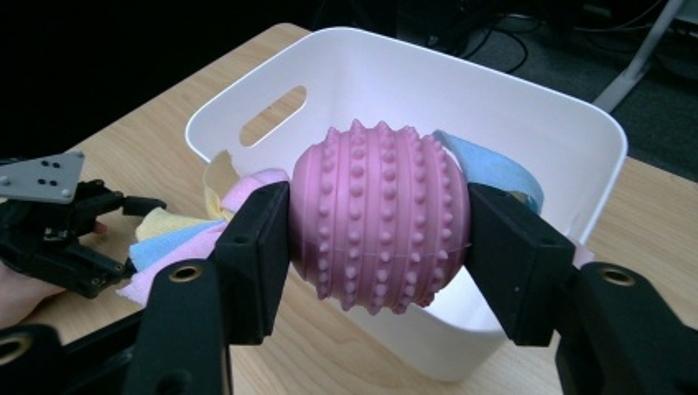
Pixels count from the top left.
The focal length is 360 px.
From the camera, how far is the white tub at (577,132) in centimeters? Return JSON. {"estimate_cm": 24.0}
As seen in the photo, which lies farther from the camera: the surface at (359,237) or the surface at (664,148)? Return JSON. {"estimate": "surface at (664,148)"}
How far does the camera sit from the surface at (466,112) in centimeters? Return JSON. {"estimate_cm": 29.6}
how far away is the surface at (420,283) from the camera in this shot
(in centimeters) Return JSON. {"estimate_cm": 9.5}
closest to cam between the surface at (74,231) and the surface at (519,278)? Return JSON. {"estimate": "surface at (519,278)"}
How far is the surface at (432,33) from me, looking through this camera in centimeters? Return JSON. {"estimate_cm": 159.1}
